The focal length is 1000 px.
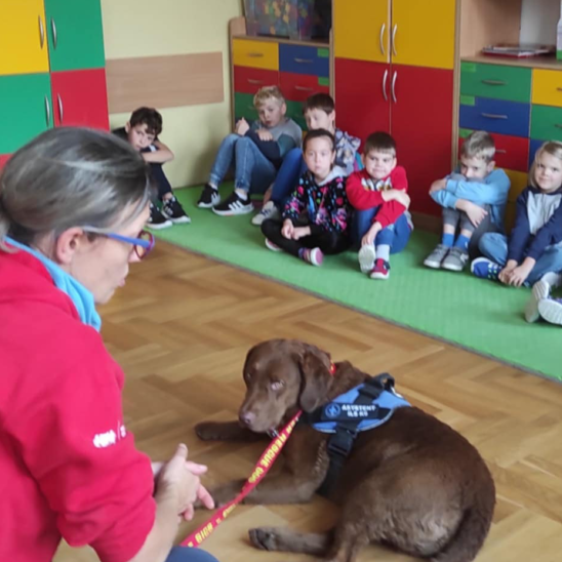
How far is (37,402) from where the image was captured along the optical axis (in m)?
1.17

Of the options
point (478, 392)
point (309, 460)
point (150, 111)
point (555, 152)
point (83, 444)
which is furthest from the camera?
point (150, 111)

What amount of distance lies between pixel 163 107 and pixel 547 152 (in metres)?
2.56

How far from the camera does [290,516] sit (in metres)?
2.49

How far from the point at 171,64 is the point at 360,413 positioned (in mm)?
3863

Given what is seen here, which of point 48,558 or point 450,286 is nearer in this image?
point 48,558

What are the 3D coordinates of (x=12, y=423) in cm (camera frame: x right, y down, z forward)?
(-30, 16, 117)

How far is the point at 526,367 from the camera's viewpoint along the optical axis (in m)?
3.31

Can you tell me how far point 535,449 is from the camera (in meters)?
2.76

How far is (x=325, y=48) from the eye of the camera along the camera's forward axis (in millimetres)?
5398

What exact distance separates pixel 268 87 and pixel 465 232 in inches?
66.3

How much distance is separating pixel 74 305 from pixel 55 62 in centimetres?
391

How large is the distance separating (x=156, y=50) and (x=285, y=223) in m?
1.68

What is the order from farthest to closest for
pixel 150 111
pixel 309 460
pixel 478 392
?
pixel 150 111
pixel 478 392
pixel 309 460

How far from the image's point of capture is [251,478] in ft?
7.77

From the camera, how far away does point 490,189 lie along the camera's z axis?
4.48 meters

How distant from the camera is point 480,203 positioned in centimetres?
448

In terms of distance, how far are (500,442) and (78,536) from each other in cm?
181

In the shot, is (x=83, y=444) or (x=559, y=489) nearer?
(x=83, y=444)

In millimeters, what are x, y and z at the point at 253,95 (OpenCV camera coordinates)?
(-161, -1105, 5969)

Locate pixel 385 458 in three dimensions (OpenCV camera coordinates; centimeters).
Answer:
(24, 41, 233)

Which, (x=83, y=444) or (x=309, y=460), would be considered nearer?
(x=83, y=444)

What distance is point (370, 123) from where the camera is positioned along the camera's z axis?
5.26m
